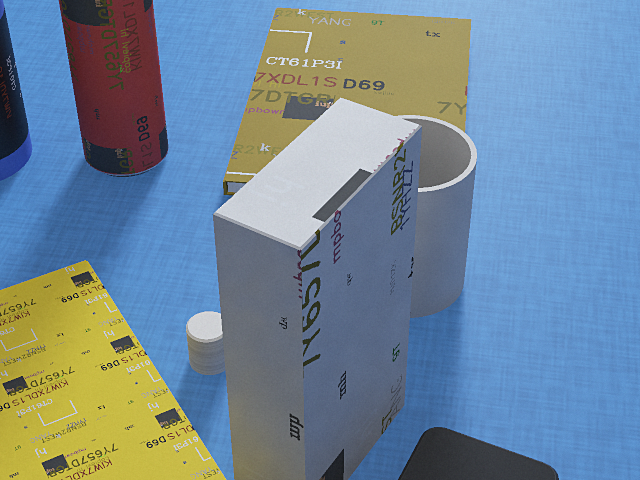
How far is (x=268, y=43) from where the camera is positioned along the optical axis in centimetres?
83.5

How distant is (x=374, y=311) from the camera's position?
50.9 cm

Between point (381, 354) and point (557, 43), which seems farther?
point (557, 43)

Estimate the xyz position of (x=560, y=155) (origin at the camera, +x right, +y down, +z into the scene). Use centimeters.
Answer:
(15.3, -5.4, 75.2)

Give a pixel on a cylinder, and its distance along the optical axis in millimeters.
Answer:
(206, 343), 592 millimeters

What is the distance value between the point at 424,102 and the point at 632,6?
0.727 feet

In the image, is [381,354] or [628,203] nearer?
[381,354]

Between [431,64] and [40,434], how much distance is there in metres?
0.391

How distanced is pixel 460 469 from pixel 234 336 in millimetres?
143

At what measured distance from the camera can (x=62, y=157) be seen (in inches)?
29.61

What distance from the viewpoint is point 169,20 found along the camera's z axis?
88.1cm

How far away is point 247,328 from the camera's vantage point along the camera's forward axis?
46.8cm

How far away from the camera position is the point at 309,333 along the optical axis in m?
0.456

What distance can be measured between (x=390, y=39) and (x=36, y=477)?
1.405ft

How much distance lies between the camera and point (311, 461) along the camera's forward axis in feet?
1.662

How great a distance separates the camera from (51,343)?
607 mm

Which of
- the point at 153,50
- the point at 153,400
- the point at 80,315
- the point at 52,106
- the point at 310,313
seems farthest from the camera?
the point at 52,106

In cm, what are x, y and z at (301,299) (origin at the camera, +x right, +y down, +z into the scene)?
(-0.7, 2.2, 43.9)
